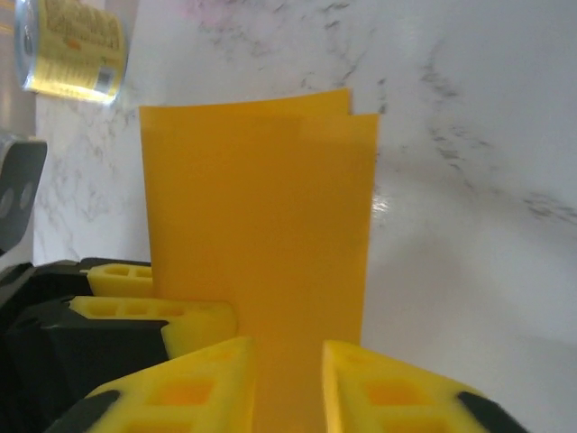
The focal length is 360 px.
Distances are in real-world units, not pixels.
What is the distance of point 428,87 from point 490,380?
0.092m

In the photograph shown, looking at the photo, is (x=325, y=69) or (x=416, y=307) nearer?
(x=416, y=307)

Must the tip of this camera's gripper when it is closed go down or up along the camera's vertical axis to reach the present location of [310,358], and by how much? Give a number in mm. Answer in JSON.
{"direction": "down", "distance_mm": 21}

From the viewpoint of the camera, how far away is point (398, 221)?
123 millimetres

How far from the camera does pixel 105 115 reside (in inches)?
12.52

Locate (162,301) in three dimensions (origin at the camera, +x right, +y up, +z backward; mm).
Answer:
(-50, -33, -141)

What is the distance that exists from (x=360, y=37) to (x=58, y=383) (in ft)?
0.526

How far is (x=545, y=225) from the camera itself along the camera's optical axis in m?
0.094

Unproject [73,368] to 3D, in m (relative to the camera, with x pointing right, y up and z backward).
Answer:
(-0.070, -0.048, -0.114)

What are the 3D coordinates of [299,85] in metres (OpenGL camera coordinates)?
(0.005, 0.058, -0.154)

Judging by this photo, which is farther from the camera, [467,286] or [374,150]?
[374,150]

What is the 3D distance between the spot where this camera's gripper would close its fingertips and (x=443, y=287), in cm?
5.5

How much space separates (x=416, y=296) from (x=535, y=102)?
0.067m

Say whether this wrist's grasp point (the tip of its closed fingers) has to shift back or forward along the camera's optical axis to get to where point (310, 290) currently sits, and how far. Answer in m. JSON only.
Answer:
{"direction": "forward", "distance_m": 0.049}

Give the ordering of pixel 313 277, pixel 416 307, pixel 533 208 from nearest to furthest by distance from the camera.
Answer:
pixel 533 208
pixel 416 307
pixel 313 277

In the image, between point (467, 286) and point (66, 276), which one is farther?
point (66, 276)

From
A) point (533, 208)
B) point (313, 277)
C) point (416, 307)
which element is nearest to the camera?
point (533, 208)

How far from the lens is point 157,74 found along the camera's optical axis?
0.247m

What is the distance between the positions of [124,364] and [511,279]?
12.4cm

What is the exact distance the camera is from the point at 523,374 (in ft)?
0.321

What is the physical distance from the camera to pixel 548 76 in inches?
3.65

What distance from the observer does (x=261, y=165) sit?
5.80 inches

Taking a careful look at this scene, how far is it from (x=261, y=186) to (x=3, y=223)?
93 millimetres

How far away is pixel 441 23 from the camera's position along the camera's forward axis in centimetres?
11.2

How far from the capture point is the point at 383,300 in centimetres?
12.8

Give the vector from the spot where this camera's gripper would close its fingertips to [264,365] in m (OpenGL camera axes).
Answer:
(-0.011, -0.027, -0.059)

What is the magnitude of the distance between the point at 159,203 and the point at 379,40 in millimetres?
108
